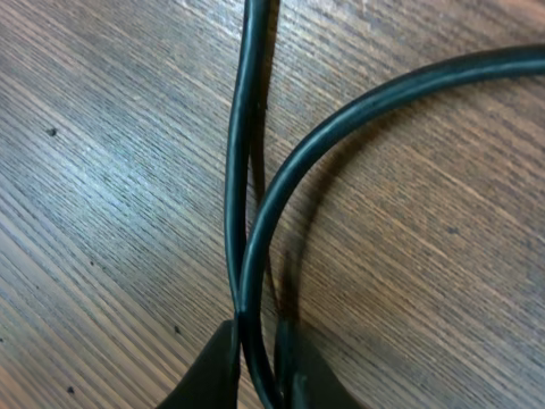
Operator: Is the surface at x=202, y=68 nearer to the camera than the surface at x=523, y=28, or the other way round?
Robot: The closer one is the surface at x=523, y=28.
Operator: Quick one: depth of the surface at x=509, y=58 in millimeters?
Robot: The depth is 70 millimetres.
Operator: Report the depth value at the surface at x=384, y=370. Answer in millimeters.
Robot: About 98 millimetres from the camera.
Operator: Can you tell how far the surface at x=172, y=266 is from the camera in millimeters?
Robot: Somewhere near 116 millimetres.
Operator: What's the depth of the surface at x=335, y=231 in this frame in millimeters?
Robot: The surface at x=335, y=231 sits about 94 millimetres away.
